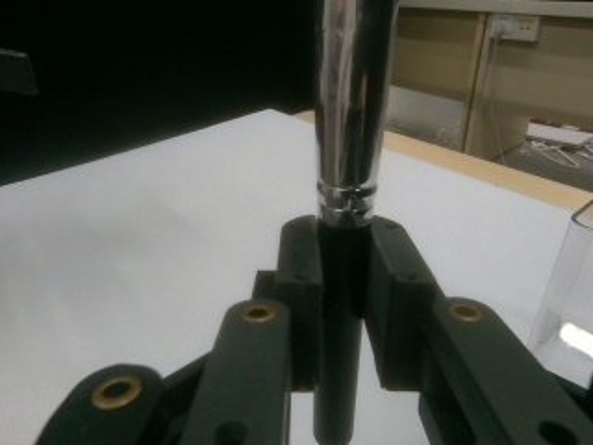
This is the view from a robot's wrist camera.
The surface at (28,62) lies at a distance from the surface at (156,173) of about 0.229 meters.
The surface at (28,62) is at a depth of 0.255 meters.
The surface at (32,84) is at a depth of 0.262 meters.
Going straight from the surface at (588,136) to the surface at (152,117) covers 2.044 meters.
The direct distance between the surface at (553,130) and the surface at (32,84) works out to 2.274 meters.
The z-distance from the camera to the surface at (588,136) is 1.924 meters.
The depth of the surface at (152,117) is 0.838 meters.
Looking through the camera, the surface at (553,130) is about 1.974 meters away.
